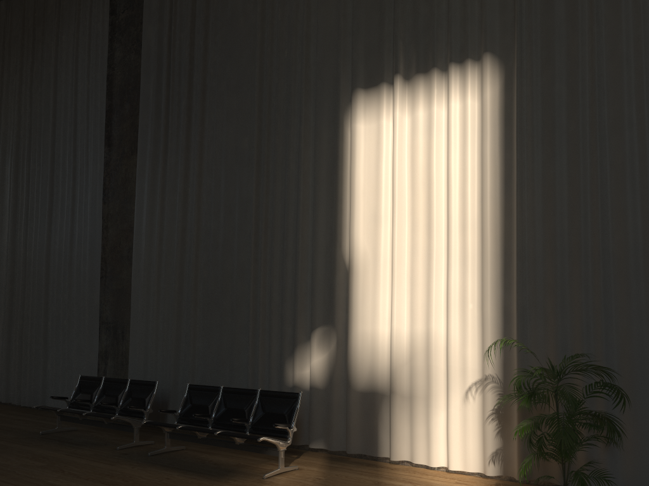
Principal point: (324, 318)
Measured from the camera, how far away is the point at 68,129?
10.2m

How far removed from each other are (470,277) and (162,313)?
490cm

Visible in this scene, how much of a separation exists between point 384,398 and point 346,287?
142 cm

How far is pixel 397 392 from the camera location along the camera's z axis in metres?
6.19

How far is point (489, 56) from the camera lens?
5.82 metres

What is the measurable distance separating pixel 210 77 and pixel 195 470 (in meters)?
5.67

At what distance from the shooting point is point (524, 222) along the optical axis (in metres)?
5.55

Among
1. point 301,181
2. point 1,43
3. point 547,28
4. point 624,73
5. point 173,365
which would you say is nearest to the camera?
point 624,73

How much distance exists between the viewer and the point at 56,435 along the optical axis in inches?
311

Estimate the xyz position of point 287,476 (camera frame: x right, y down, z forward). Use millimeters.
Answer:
(-379, 1625, 5699)

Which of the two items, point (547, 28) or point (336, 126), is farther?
point (336, 126)

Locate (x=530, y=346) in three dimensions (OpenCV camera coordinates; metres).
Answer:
(2.03, 0.28, 5.48)

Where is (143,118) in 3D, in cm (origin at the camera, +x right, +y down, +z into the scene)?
(-294, -326, 906)

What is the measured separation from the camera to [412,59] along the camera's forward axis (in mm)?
6369

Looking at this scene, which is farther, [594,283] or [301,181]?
[301,181]

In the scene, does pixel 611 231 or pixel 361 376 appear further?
pixel 361 376

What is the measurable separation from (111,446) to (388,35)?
20.1 ft

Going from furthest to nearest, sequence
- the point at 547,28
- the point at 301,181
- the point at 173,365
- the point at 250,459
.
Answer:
the point at 173,365
the point at 301,181
the point at 250,459
the point at 547,28

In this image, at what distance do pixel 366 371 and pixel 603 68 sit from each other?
3.88m

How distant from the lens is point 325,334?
6849 mm

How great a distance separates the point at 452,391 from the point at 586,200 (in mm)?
2263

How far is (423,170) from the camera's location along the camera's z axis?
20.4 ft

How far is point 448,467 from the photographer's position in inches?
230
